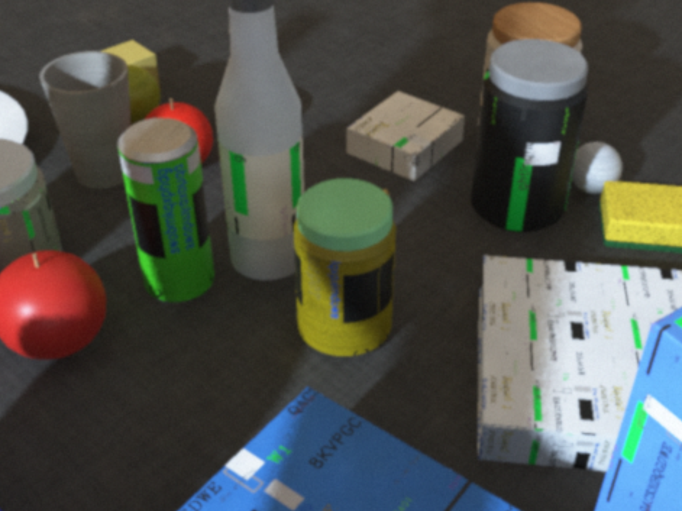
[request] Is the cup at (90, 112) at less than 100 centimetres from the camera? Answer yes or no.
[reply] Yes
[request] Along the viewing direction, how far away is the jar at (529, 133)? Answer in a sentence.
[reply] The jar at (529, 133) sits about 67.6 centimetres away.
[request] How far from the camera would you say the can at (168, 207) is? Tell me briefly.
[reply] Looks like 61.9 centimetres.
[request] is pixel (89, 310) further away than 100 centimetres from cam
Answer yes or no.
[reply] No
